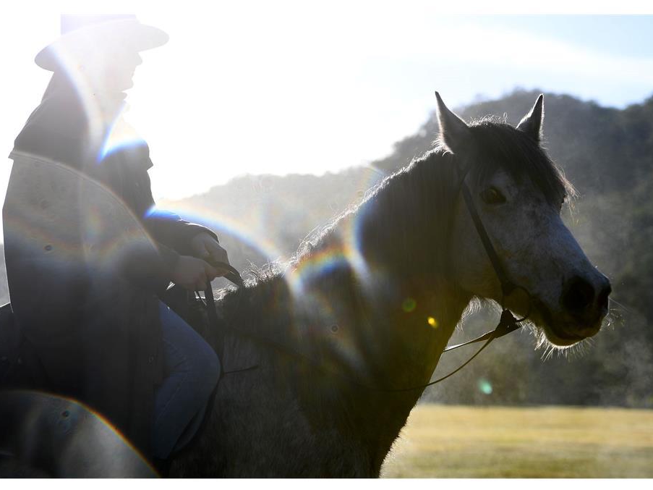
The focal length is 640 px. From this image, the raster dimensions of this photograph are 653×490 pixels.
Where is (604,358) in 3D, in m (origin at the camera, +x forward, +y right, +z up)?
(47.88, 21.02, -8.57)

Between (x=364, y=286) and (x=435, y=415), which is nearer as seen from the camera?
(x=364, y=286)

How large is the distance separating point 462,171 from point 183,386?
69.9 inches

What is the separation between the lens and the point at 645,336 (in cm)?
4665

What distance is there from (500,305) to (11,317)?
98.6 inches

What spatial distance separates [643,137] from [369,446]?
53.5 metres

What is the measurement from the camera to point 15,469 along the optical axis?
3.12 meters

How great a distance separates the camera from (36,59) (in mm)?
3273

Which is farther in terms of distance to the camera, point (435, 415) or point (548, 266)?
point (435, 415)

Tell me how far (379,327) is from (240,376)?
0.75 meters

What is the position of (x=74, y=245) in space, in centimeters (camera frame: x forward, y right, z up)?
(310, -121, 0)

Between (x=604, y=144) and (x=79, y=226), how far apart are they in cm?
5036

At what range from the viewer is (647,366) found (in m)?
46.8

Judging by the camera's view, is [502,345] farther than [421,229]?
Yes

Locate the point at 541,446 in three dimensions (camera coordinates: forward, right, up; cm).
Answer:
(3521, 1191, -1118)

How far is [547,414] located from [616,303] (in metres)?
48.1

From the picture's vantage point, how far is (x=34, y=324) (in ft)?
9.74

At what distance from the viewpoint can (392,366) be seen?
131 inches

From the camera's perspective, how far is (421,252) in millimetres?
3301

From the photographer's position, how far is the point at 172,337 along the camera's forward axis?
309cm

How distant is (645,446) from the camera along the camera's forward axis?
39.0 m
